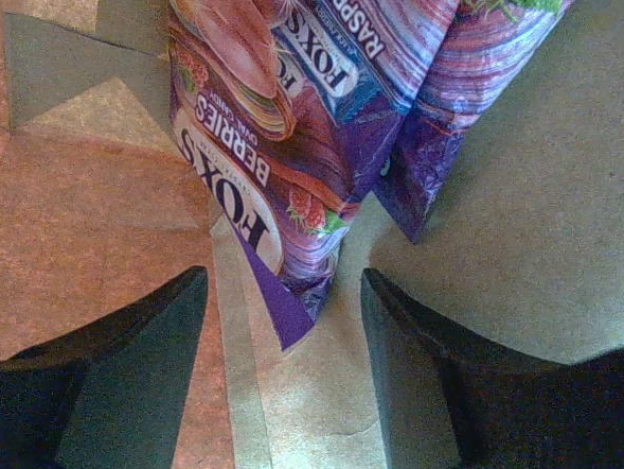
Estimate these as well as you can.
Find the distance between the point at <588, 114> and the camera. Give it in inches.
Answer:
approximately 3.6 inches
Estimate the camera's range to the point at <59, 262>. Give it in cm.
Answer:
approximately 18.7 centimetres
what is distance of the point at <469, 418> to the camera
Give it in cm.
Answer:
approximately 5.7 centimetres
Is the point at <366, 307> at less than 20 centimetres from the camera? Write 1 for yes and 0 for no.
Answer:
1
